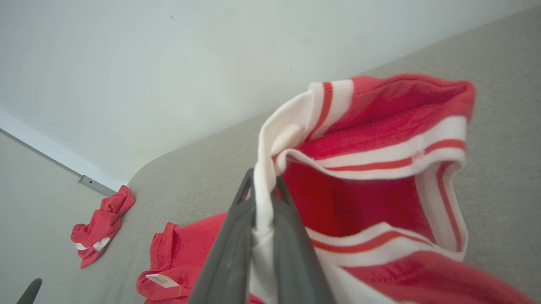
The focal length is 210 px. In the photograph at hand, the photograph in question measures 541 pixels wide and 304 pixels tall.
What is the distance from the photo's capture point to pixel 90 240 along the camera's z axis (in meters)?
0.419

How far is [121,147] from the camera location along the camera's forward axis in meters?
0.851

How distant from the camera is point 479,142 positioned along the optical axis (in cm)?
17.8

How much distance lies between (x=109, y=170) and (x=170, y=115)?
0.619 m

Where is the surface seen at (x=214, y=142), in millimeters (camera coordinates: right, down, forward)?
(-123, -16, 455)

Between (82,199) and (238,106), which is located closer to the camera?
(238,106)

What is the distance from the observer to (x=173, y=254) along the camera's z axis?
0.279 meters

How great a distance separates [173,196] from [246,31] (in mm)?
373

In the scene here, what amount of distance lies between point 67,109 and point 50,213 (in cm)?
48.4

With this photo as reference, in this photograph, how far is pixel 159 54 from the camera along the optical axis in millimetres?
522

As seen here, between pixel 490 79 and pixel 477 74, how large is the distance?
0.050ft

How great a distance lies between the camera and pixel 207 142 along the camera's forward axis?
18.67 inches

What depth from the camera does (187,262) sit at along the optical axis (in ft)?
0.859

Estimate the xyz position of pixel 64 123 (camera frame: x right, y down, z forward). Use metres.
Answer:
(-0.819, -0.103, 0.787)

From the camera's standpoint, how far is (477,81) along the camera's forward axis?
0.712 feet

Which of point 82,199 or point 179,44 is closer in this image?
point 179,44

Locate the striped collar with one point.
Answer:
(380, 154)

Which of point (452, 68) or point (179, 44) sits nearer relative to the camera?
point (452, 68)
